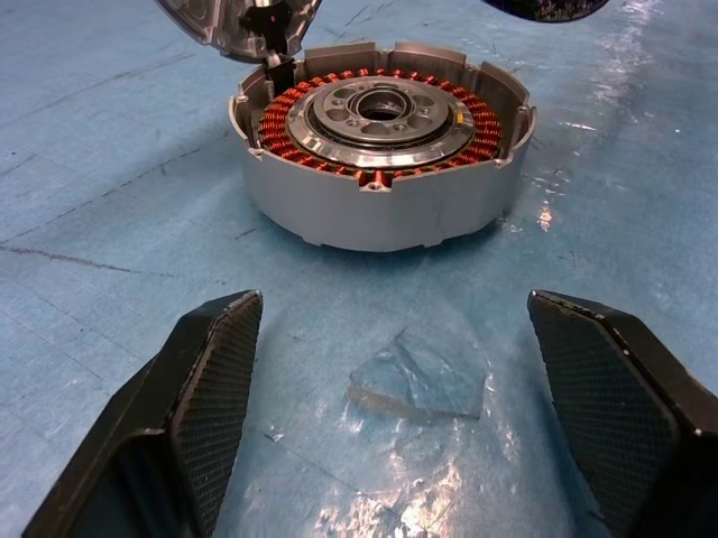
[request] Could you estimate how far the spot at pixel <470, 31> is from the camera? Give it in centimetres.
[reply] It's about 27.6 cm away.
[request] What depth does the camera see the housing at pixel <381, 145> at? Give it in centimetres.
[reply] 13.3 cm, roughly.
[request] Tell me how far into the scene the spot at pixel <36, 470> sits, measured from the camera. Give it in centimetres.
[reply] I'd say 9.5 cm.
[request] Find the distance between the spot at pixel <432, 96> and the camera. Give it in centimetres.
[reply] I'd say 15.1 cm.
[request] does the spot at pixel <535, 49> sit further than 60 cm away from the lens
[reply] no
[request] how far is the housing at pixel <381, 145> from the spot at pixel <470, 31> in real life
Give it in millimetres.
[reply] 193 mm or so.
